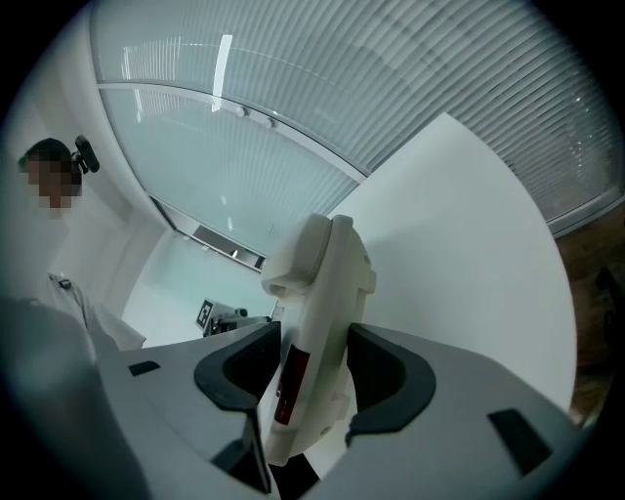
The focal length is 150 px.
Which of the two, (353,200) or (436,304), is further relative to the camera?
(353,200)

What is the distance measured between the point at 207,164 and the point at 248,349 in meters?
0.782

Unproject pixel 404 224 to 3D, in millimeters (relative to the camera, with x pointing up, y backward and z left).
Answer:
(35, -195, -134)

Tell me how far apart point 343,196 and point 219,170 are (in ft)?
1.829

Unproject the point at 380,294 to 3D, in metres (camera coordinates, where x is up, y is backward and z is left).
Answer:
(-0.063, -0.186, -0.091)

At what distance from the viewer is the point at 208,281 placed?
1.635 m

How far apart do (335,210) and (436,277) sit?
1.346 ft

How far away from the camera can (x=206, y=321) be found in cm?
22.7

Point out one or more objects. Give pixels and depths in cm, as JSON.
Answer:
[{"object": "telephone", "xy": [318, 313], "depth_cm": 8.3}]

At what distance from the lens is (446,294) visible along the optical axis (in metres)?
0.107

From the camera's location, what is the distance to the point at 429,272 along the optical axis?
13.4 centimetres

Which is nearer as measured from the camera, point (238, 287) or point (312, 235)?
point (312, 235)

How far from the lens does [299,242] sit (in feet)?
0.314

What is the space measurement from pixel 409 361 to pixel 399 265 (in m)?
0.151

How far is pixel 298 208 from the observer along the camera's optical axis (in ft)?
2.102

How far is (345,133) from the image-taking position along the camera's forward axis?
330 millimetres

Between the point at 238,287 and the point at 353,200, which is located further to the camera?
the point at 238,287

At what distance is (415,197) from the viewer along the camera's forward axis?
192 mm
